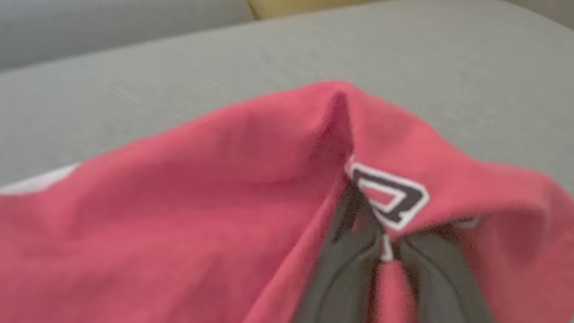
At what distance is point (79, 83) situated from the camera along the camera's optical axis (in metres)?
0.31

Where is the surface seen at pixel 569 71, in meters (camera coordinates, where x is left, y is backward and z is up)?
(-0.278, -0.382, 0.089)

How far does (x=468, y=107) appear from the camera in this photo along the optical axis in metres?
0.31

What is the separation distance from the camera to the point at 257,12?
632mm

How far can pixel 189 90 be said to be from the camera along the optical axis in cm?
30.3

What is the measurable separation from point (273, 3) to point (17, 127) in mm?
405

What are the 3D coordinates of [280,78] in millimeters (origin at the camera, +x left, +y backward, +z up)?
(4, -321, 60)

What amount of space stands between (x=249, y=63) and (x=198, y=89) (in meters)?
0.05

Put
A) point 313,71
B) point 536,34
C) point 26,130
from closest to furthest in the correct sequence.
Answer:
point 26,130
point 313,71
point 536,34

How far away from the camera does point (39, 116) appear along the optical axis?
279 mm

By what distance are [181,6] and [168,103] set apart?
0.28 metres

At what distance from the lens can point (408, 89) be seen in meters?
0.32

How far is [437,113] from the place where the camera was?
0.30 metres

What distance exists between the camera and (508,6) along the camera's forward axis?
1.738 feet

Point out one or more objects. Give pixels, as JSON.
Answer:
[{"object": "small black-and-white logo", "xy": [389, 199]}]

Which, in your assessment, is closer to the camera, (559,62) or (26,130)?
(26,130)

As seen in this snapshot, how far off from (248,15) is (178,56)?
0.29m

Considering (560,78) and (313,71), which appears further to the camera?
(560,78)
